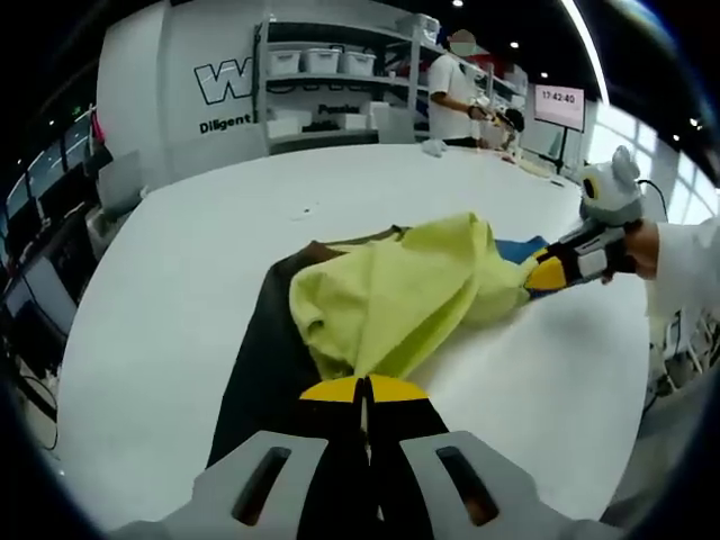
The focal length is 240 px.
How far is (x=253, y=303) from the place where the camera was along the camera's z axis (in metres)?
0.23

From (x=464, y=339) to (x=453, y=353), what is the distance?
2.0 cm

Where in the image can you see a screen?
(558,100)

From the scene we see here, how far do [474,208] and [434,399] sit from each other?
0.41 meters

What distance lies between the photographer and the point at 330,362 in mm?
147

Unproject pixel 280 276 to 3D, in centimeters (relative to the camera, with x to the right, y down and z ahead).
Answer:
(-9.2, 0.7, 24.7)

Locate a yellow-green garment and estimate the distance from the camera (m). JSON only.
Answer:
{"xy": [389, 299], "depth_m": 0.155}

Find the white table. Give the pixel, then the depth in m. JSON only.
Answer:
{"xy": [168, 259], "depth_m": 0.277}

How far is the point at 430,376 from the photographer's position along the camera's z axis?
170 millimetres

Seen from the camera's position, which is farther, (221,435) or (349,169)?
(349,169)

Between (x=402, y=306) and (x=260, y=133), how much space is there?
3.326 feet

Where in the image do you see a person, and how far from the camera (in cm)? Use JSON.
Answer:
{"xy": [456, 91], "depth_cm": 107.5}

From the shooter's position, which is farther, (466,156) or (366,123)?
(366,123)

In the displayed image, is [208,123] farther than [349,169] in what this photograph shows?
Yes

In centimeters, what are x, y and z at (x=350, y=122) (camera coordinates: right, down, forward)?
(-14.4, -142.1, 198.6)

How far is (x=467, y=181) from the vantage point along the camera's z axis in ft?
1.99

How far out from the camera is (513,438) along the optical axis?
0.12 m

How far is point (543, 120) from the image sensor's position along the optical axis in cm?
128.3

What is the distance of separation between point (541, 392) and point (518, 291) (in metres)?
0.10

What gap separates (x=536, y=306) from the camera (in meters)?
0.23

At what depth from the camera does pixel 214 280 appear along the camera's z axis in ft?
0.81
